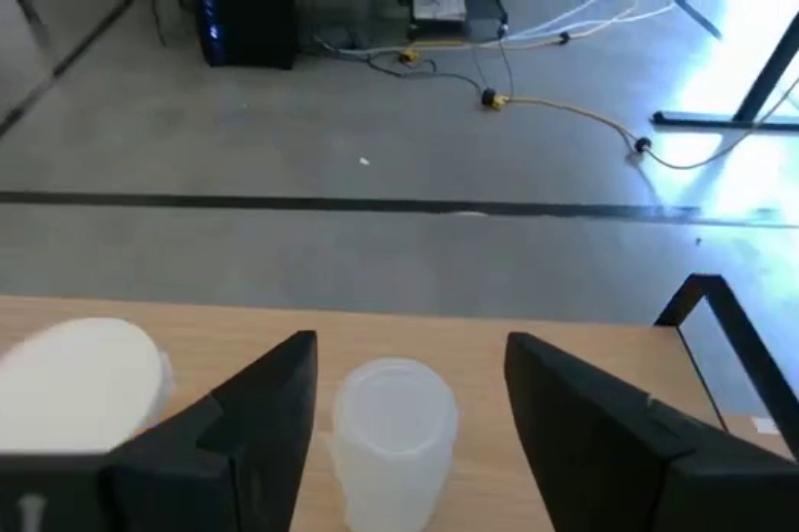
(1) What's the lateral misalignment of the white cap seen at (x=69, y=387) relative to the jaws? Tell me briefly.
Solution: Maybe 8.3 cm to the left.
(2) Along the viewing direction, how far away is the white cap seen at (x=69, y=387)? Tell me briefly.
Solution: Somewhere near 12.0 cm.
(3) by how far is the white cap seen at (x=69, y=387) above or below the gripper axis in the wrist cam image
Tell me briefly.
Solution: Should be 1.3 cm down.
